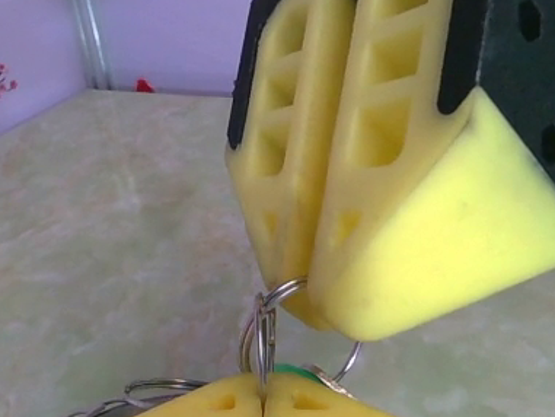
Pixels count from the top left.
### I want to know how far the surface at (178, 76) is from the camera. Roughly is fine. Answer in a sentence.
It's roughly 85 cm from the lens.

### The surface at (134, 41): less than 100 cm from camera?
yes

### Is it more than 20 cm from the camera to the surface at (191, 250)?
yes

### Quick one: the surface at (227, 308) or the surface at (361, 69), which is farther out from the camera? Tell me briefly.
Looks like the surface at (227, 308).

